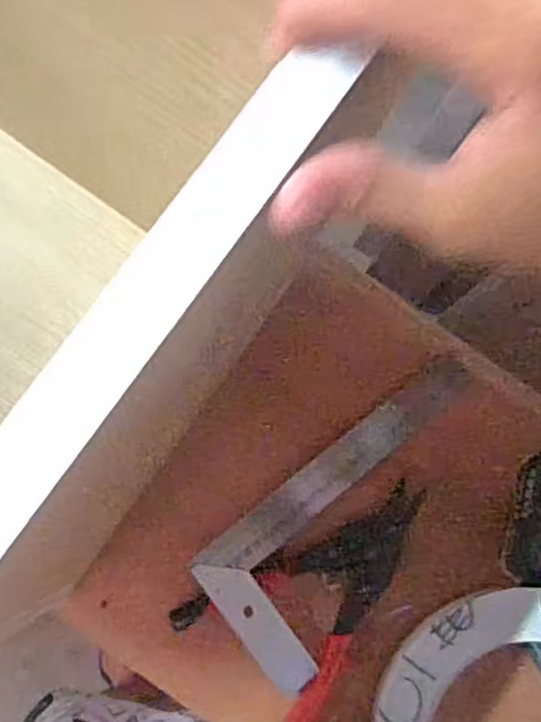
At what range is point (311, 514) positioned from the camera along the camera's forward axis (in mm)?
581

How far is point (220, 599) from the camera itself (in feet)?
1.764

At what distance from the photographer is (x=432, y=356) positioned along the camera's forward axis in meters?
0.639

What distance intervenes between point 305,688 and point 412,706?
3.44 inches

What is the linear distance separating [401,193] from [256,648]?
0.418 metres

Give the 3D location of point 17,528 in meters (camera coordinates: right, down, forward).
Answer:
(-0.071, 0.047, 0.189)

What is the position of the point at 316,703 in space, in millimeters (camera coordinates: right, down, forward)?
(38, 277, 545)

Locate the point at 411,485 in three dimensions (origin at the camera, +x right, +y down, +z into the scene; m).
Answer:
(0.122, 0.110, 0.613)

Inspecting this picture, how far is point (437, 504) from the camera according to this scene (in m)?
0.614

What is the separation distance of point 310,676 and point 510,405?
288 mm

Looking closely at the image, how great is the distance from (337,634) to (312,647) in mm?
26

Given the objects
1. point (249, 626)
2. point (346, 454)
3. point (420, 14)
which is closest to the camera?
point (420, 14)

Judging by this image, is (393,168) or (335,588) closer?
(393,168)

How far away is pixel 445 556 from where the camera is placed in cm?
60.5

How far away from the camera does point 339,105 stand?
0.236 meters

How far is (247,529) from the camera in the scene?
0.561m

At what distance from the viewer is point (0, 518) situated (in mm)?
188

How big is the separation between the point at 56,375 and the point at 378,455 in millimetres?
446

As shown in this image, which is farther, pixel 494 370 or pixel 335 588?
pixel 494 370

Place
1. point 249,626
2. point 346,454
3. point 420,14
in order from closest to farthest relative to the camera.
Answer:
1. point 420,14
2. point 249,626
3. point 346,454

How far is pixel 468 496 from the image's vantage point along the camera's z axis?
61.6cm

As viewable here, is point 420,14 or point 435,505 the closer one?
point 420,14

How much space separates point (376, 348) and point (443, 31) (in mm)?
440
